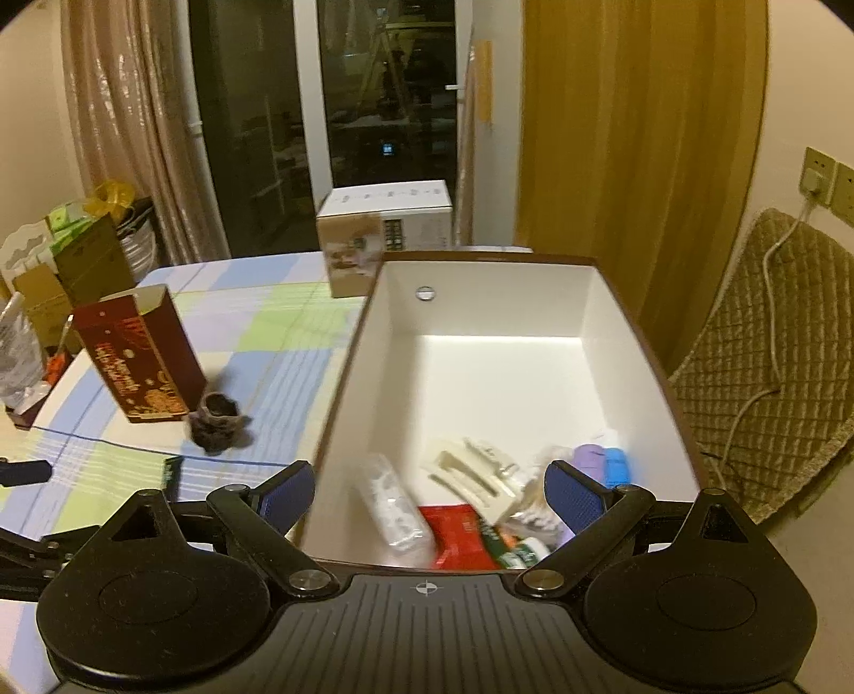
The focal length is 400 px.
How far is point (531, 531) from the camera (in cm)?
29.1
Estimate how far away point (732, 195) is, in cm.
57.4
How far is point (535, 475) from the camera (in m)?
0.340
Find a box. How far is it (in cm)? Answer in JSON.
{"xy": [363, 222], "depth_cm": 50.5}
